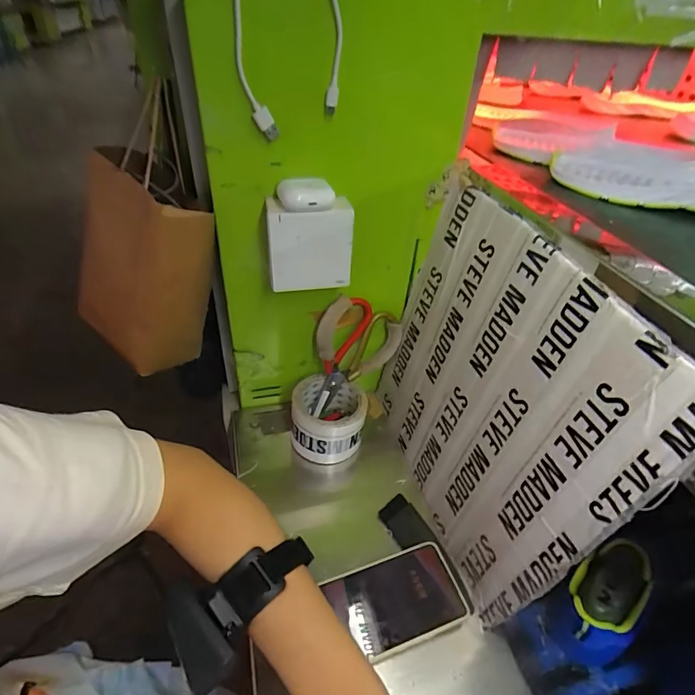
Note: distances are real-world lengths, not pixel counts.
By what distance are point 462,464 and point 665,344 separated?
0.241 m

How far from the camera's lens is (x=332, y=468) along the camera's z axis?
0.566 metres

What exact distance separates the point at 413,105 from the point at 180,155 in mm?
486

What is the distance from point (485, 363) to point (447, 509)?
0.190m

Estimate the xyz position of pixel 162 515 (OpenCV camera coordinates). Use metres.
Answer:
(-0.134, 0.121, 0.309)

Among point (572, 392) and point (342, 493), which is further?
point (342, 493)

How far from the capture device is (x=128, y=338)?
1.652ft

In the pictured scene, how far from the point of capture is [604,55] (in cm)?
45.8

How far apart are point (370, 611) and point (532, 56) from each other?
0.584 meters

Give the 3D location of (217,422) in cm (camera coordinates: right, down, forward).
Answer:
(-21.9, 12.6, 71.9)

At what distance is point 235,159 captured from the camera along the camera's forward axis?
15.79 inches

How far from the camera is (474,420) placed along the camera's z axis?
0.436m

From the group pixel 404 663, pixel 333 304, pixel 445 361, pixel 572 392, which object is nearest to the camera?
pixel 572 392

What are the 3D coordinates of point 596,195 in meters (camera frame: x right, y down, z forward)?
(0.259, -0.158, 0.444)

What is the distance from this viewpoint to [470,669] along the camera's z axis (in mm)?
400

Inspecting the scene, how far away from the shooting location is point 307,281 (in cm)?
46.0

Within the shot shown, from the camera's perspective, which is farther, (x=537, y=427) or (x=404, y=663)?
(x=404, y=663)

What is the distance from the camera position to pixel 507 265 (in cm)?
39.7

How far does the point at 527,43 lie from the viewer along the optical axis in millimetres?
420

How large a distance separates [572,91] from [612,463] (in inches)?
38.70

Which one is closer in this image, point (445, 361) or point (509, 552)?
point (509, 552)

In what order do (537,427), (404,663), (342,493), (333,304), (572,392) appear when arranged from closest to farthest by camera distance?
(572,392) < (537,427) < (404,663) < (333,304) < (342,493)

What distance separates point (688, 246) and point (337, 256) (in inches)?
12.28
